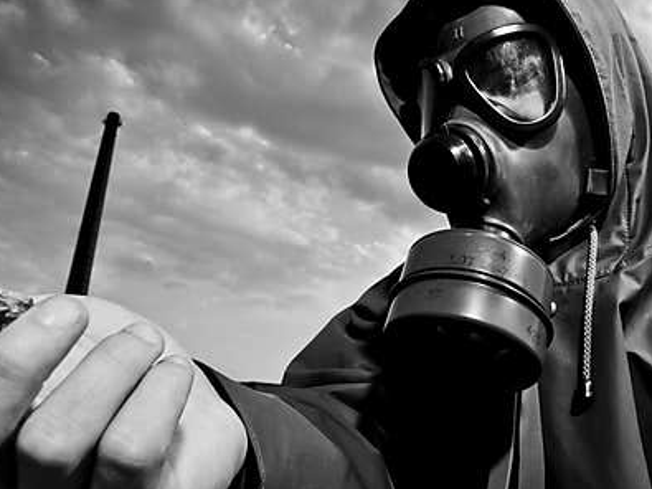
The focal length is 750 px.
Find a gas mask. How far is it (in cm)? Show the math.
Pixel: (487, 200)
Opposite edges: (474, 379), (507, 9)
Apparent size = sqrt((507 - 474)**2 + (379 - 9)**2) = 371 px
True size ~ 33.0 cm
Distance = focal length * true size / apparent size = 750 * 33.0 / 371 = 66.7 cm
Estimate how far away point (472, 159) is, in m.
0.65
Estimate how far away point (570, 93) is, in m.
0.73
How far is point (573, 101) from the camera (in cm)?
72.8
